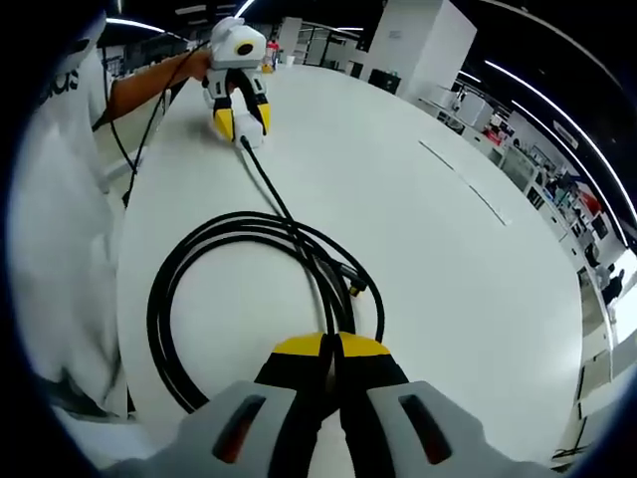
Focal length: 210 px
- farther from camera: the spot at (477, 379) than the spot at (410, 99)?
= No.
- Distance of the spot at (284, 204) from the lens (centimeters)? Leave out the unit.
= 19.0
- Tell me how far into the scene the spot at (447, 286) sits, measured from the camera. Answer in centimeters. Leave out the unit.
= 18.4
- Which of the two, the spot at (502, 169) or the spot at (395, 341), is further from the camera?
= spot at (502, 169)
